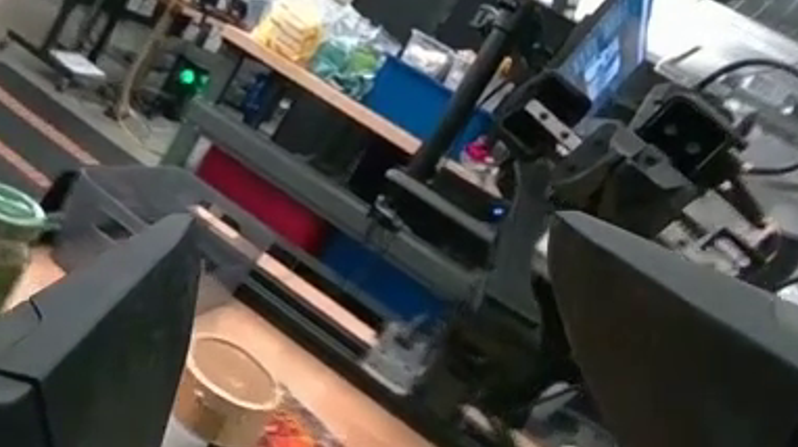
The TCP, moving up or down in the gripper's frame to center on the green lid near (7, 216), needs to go 0.119 meters down.
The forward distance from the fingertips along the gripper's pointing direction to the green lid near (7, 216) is 0.243 meters.
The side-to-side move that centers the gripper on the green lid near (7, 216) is 0.177 meters to the left.
